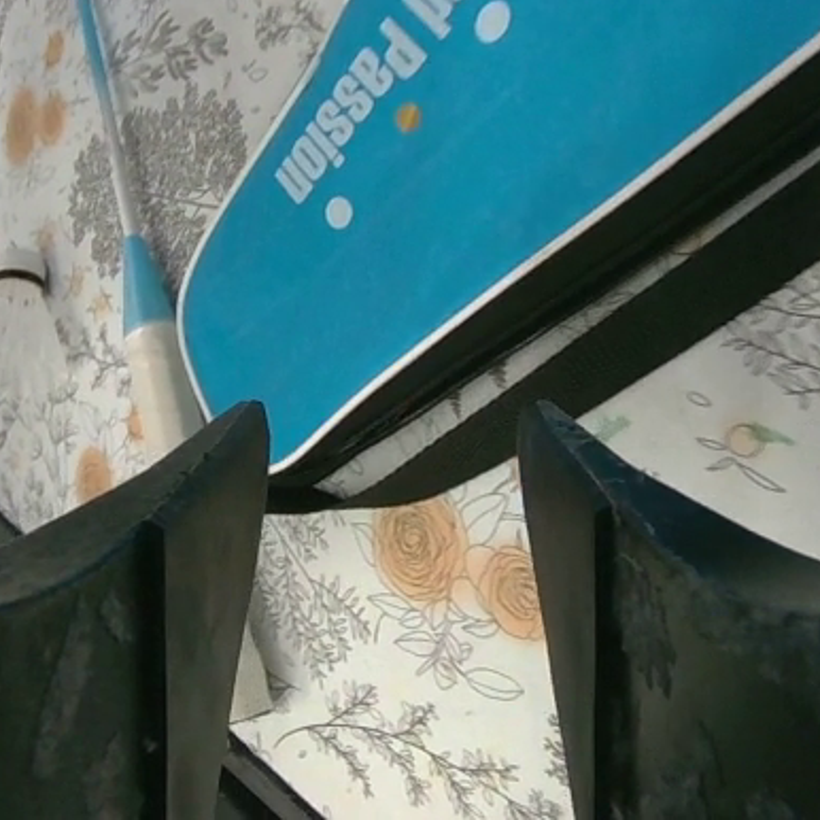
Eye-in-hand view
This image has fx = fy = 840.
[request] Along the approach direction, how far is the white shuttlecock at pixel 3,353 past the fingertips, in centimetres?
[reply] 22.4 centimetres
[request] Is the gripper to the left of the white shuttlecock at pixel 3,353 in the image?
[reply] no
